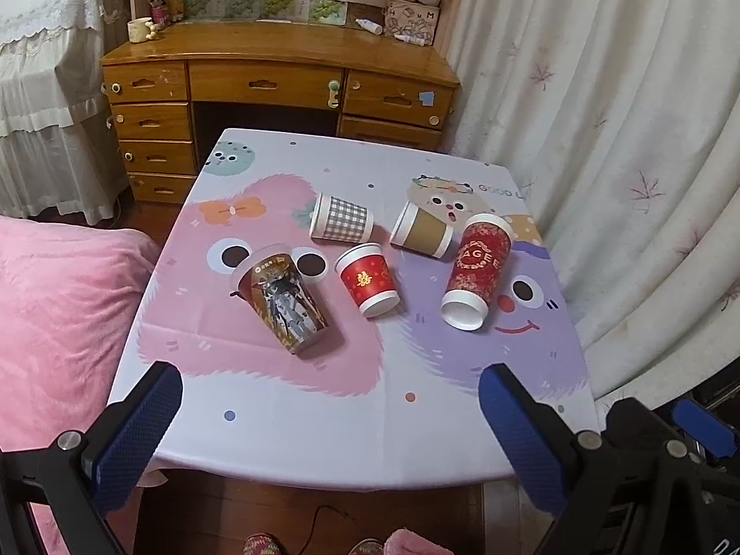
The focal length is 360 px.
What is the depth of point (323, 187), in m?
0.754
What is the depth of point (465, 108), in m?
1.218
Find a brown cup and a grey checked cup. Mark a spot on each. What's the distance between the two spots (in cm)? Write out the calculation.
Brown cup: at (422, 231), depth ≈ 60.8 cm
Grey checked cup: at (341, 217), depth ≈ 59.8 cm
Offset in the image plane ≈ 14.1 cm
Depth offset = 60.8 - 59.8 = 1.0 cm
Distance = sqrt(offset in the image plane^2 + depth offset^2) = sqrt(14.1^2 + 1.0^2) = 14.1 cm
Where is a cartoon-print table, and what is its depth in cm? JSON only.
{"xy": [341, 429], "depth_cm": 42.9}
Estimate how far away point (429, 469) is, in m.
0.401
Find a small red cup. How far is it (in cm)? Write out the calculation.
Pixel: (367, 279)
Edges: (352, 247), (385, 313)
Apparent size = sqrt((385 - 352)^2 + (313 - 247)^2) = 74 px
Actual size ≈ 11.0 cm
Distance from the camera = focal length * actual size / apparent size = 360 * 11.0 / 74 = 53.5 cm
